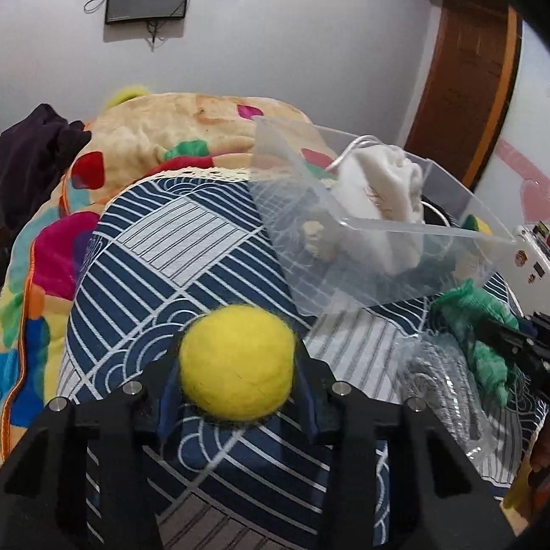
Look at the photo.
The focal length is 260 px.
will need to grip the yellow felt ball, how wide is it Answer: ~1.7 in
Could you tell me how far apart the yellow felt ball at (238, 364) and the colourful blanket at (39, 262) really are? Answer: ~14.5 in
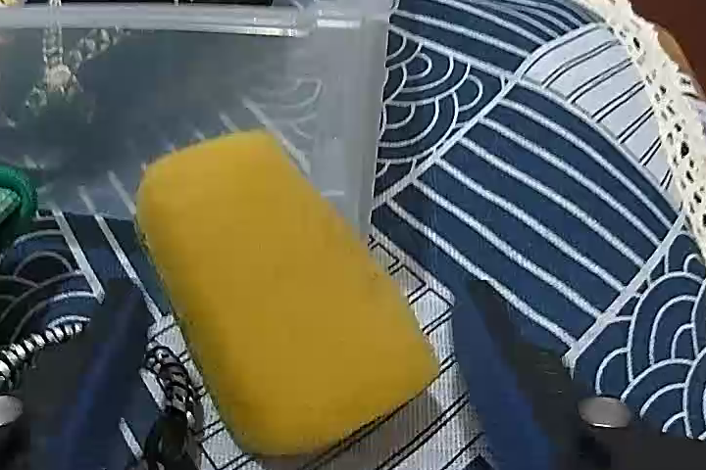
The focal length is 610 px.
will need to grip the yellow sponge, how wide is it Answer: ~1.5 in
